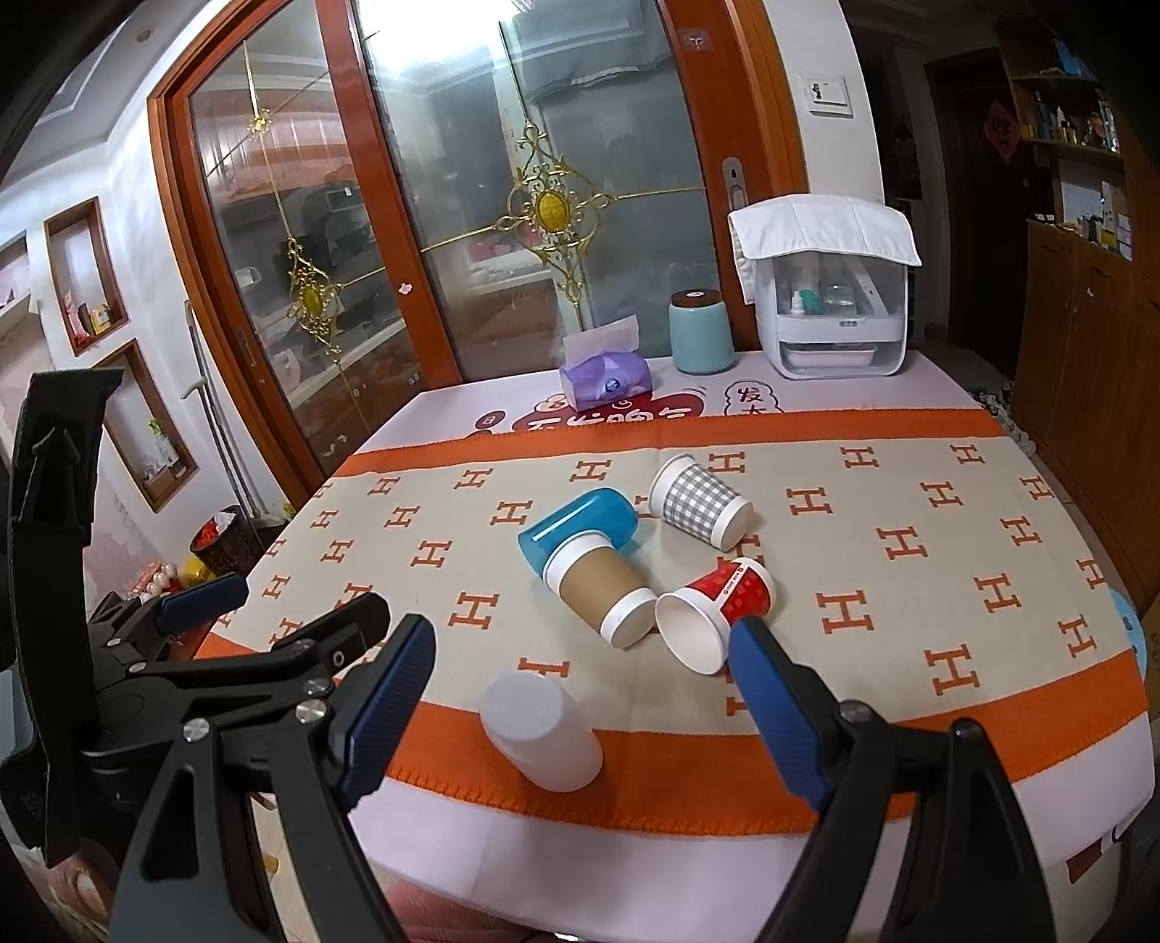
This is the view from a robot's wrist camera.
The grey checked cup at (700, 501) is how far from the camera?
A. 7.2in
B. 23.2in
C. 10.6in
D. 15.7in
D. 15.7in
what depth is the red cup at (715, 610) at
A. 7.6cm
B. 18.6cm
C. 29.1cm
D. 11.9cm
C. 29.1cm
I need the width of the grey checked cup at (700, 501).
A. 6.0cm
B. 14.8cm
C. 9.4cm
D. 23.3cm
A. 6.0cm
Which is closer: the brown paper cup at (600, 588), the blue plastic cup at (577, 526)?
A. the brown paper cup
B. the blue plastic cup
A. the brown paper cup
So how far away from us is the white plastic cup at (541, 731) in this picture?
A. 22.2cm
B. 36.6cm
A. 22.2cm
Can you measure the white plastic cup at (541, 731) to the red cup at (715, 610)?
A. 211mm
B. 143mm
B. 143mm
